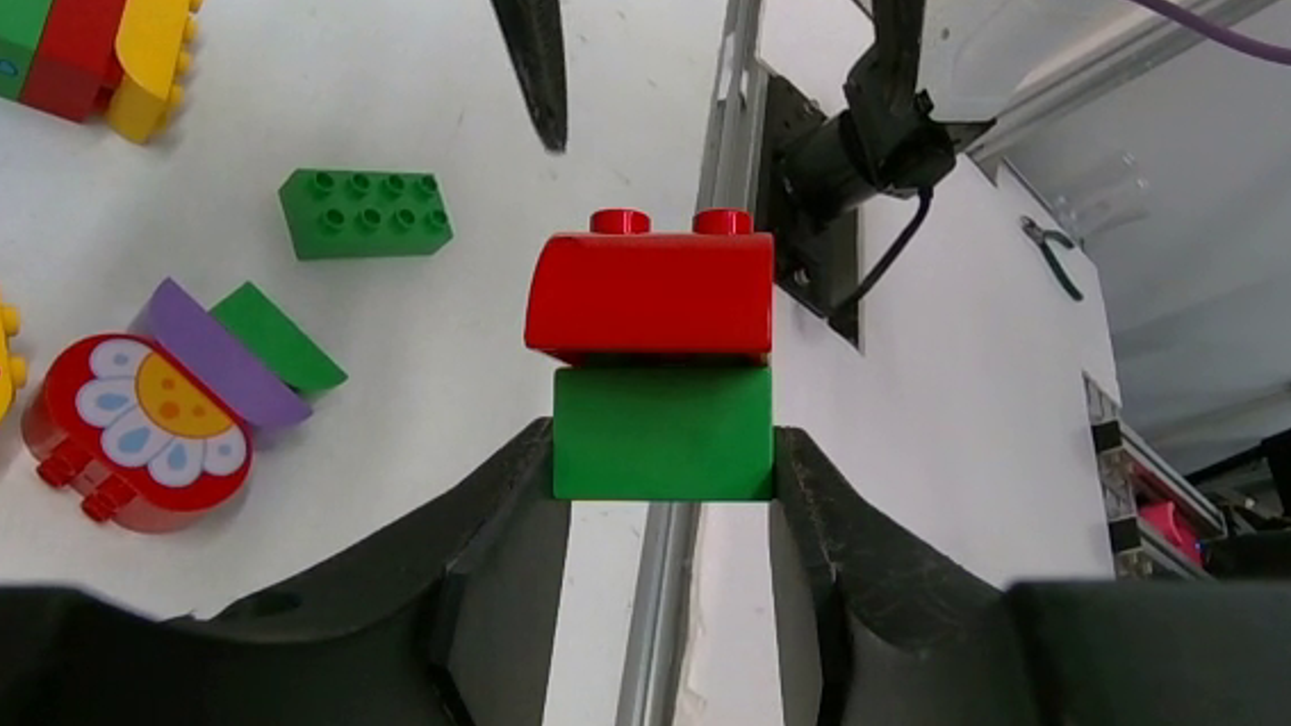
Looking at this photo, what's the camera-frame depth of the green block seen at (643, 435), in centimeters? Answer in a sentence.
The camera is separated from the green block seen at (643, 435) by 13 cm.

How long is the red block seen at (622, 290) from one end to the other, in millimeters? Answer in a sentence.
The object referred to as the red block seen at (622, 290) is roughly 30 mm long.

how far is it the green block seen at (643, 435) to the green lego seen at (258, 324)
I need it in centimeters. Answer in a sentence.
The real-world distance between the green block seen at (643, 435) and the green lego seen at (258, 324) is approximately 23 cm.

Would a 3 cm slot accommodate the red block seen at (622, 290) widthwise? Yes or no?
Yes

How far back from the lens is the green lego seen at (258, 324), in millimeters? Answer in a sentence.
Relative to the camera, the green lego seen at (258, 324) sits at a depth of 305 mm.

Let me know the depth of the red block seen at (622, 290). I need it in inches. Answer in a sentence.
Along the camera's viewing axis, the red block seen at (622, 290) is 5 in out.

